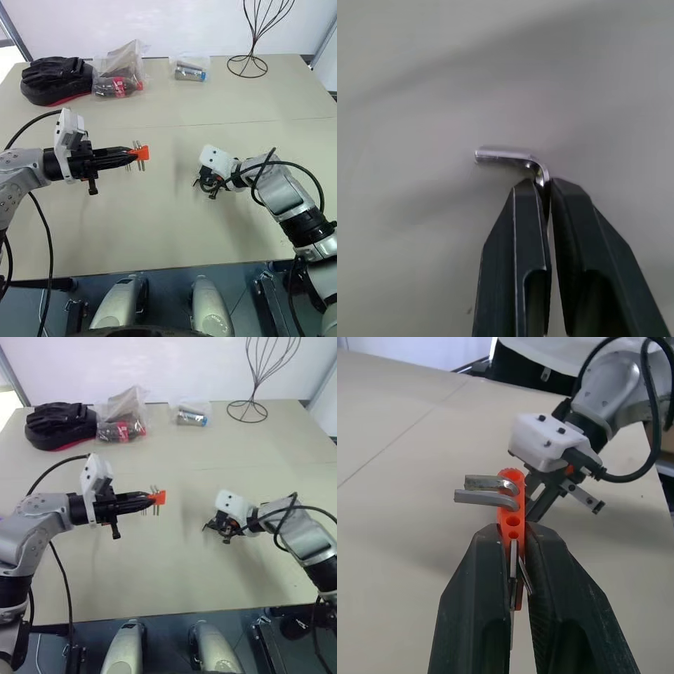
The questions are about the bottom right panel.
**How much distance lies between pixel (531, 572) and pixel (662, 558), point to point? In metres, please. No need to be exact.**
0.27 m.

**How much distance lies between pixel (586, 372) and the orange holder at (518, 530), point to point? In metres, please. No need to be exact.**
0.25 m.

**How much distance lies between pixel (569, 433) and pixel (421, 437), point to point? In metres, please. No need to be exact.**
0.27 m.

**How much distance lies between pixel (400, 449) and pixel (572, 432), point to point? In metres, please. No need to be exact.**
0.26 m.

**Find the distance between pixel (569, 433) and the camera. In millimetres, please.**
234 mm.

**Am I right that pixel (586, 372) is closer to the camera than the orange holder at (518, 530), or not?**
No.

